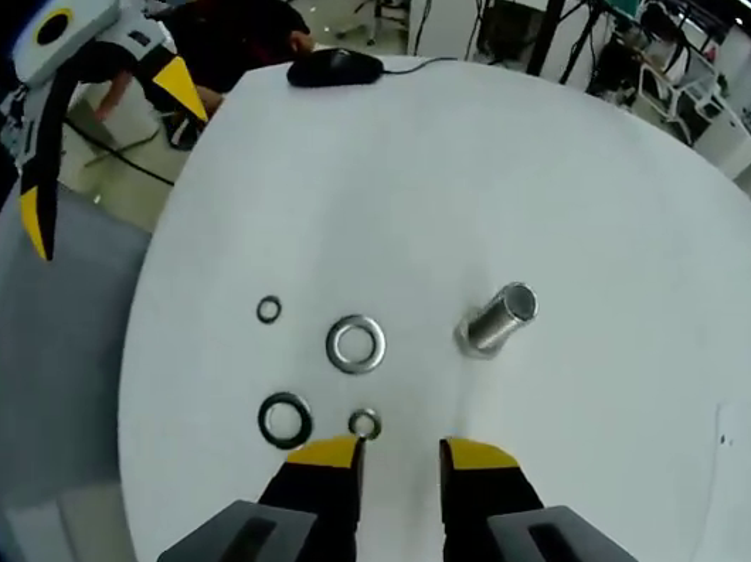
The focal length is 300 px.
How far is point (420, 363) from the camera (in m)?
0.172
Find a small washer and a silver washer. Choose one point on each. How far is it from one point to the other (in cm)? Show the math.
Small washer: pixel (282, 398), depth ≈ 16.4 cm
Silver washer: pixel (347, 323), depth ≈ 17.8 cm
Offset across the image ≈ 5.8 cm
Depth offset = 17.8 - 16.4 = 1.4 cm
Straight-line distance = √(offset across the image² + depth offset²) = √(5.8² + 1.4²) = 6.0 cm
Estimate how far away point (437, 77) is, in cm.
26.4
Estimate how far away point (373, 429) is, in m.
0.160
